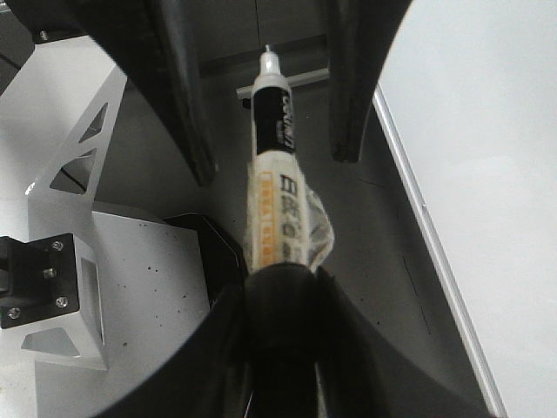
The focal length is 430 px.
Estimate how far from the lens the point at (x=249, y=224) is. In inches, please. Round it. -> Around 5 in.
distance camera the point at (x=357, y=377)
In inches, please. Round it. -> Around 3 in.
does the point at (x=480, y=198) sit further than 30 in away from the lens
Write 1 for yes and 0 for no. -> 0
How far is the point at (x=508, y=192) from me, looking through this camera? In inches, please. Round it. -> Around 16 in.
Say which is nearer to the lens: the point at (x=349, y=60) or the point at (x=300, y=357). -> The point at (x=300, y=357).
Where along the depth axis is the point at (x=543, y=372), counting from the camera? In inches, please. Round it. -> Around 15 in.
